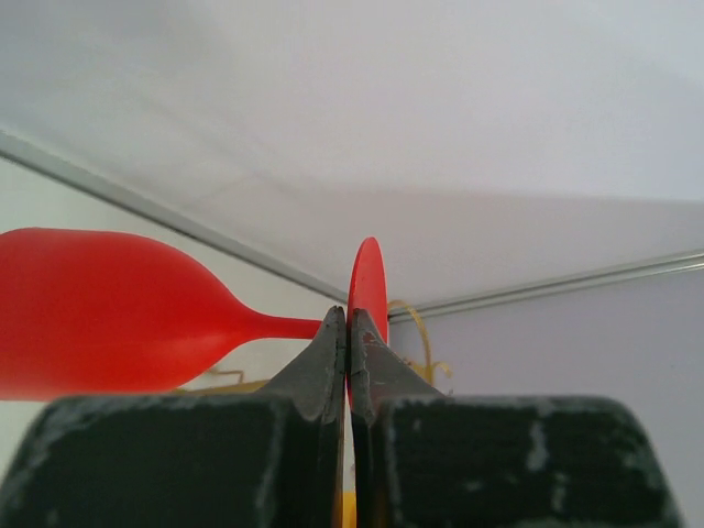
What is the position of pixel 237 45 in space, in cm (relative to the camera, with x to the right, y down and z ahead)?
(-9.9, -18.3, 35.4)

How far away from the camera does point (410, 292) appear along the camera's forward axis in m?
0.977

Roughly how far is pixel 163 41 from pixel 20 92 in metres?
0.161

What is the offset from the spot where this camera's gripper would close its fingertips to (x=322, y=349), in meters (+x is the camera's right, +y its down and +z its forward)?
(-0.006, 0.002, -0.046)

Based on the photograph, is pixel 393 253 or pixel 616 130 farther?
pixel 393 253

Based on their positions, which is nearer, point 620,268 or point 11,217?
point 11,217

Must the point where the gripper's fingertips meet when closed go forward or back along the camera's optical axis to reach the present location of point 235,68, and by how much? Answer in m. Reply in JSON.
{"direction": "forward", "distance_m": 0.228}

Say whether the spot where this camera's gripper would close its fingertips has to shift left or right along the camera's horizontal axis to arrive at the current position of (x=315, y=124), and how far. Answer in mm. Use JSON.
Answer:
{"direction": "left", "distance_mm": 40}

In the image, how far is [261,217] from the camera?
63.0 cm

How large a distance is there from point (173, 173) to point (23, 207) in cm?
15.5

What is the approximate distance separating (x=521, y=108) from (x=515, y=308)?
2.050 ft

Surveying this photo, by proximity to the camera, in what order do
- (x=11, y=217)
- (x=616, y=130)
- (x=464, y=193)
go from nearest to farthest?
(x=11, y=217), (x=616, y=130), (x=464, y=193)

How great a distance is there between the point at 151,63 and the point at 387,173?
0.281 m

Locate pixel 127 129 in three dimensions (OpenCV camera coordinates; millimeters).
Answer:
(-239, -142, 444)

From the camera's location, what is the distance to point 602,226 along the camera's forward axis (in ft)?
2.271

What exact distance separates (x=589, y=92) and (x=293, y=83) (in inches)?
11.31

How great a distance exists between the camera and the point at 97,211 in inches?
19.60

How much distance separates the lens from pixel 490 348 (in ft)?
3.194

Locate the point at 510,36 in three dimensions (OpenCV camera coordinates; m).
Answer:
(0.130, -0.190, 0.353)

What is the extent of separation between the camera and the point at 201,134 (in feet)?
1.501

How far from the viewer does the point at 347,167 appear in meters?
0.523

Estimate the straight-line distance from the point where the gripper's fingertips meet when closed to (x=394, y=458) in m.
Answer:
0.117

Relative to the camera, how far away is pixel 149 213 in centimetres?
56.0

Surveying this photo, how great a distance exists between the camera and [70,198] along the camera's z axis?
47.6cm

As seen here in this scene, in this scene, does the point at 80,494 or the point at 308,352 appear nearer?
the point at 80,494

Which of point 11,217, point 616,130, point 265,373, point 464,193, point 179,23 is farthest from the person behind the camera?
point 265,373

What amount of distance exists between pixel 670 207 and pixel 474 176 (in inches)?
13.24
